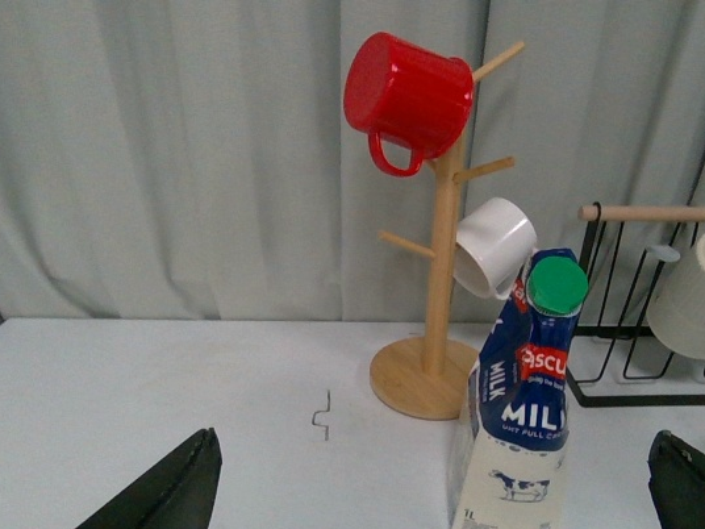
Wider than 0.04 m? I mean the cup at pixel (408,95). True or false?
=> True.
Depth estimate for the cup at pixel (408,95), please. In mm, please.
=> Roughly 342 mm.
